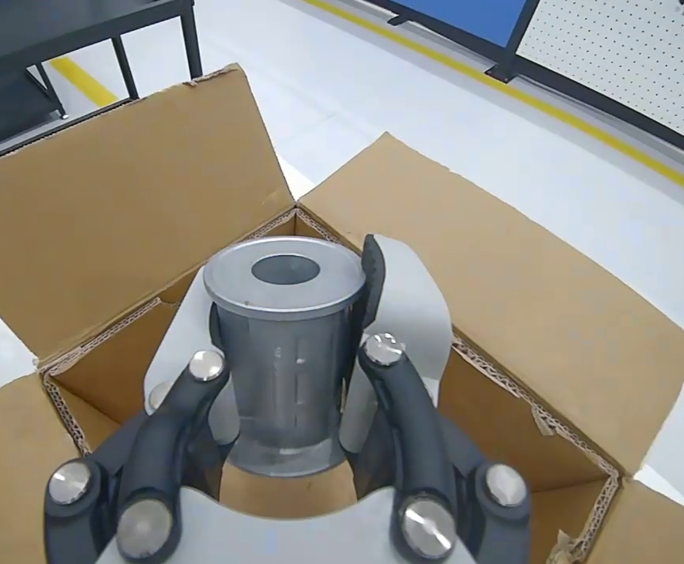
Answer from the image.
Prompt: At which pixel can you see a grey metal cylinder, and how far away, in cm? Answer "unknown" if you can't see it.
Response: (284,349), 10.3 centimetres

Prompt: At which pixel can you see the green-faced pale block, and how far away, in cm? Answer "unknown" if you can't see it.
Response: unknown

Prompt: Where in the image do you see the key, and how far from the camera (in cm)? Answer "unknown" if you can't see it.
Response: unknown

